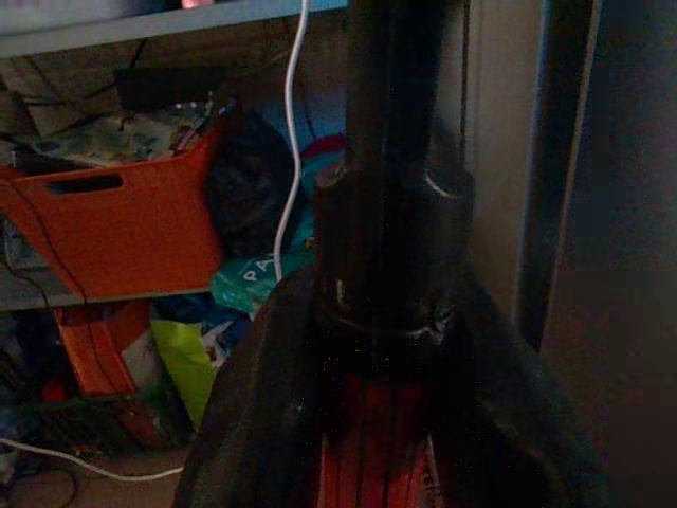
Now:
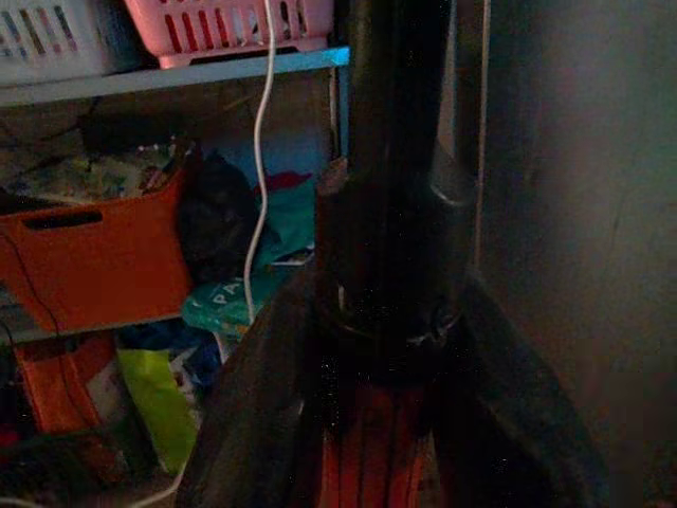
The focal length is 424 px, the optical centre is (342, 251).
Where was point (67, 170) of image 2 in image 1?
[99, 130]
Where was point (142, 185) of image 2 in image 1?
[172, 147]
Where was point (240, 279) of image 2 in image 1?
[272, 256]
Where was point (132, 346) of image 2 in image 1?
[166, 317]
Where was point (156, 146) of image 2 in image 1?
[193, 104]
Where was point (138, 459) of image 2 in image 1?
[174, 427]
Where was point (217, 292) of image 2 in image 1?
[248, 268]
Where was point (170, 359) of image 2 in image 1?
[203, 333]
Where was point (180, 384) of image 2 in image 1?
[212, 359]
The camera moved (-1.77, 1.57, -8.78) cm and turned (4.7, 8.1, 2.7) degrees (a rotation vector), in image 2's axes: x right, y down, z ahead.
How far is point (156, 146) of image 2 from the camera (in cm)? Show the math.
Same point in image 1: (193, 104)
Lens distortion: small
With the camera's turn undone = (193, 104) rotated by (-4.7, -8.1, -2.7) degrees = (120, 143)
Parallax in x = 120 − 156 = -36 px
Pixels from centre = 120 − 342 = -222 px
Depth = (focal length × move right − pixels from centre × move ahead) ÷ parallax = (424 × (-1.77) − (-222) × (-8.78)) ÷ (-36) = (-750.48 − 1949.16) ÷ (-36) = -2699.64 ÷ (-36) = 75.0 cm
